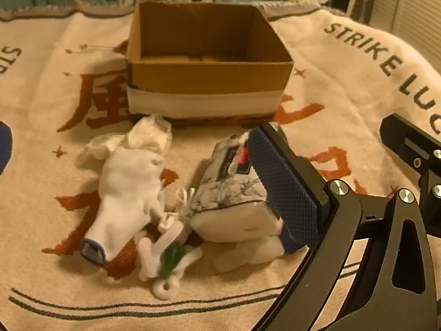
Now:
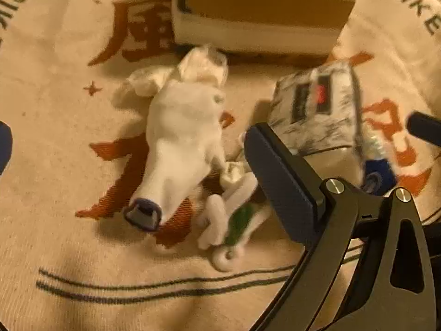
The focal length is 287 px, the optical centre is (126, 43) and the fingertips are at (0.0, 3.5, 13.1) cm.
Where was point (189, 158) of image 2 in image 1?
[129, 209]
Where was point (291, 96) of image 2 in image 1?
[222, 157]
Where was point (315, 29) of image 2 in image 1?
[255, 93]
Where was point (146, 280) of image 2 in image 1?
[96, 303]
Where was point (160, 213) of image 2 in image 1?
[103, 250]
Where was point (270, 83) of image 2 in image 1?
[213, 144]
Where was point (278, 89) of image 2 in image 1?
[215, 150]
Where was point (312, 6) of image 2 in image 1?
[251, 74]
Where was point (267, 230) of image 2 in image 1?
[201, 268]
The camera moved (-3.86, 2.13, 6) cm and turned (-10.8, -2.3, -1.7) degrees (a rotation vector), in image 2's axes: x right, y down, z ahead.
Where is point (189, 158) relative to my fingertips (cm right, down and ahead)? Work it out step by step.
In image 1: (129, 209)
Lens distortion: too large to triangulate
Depth by eye ≈ 20.1 cm
Right of the camera ≈ 4.8 cm
Down from the camera ≈ 8.7 cm
Offset = (right, down, depth) - fingertips = (4.8, 8.7, 20.1) - (0.0, 3.5, 13.1) = (4.8, 5.2, 7.0) cm
Between the fingers? no
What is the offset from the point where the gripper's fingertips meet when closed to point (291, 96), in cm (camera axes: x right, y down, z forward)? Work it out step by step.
In image 1: (222, 157)
Lens distortion: too large to triangulate
Depth by eye ≈ 21.3 cm
Right of the camera ≈ 14.1 cm
Down from the camera ≈ 4.5 cm
Offset = (right, down, depth) - fingertips = (14.1, 4.5, 21.3) - (0.0, 3.5, 13.1) = (14.1, 1.0, 8.2) cm
Between the fingers? no
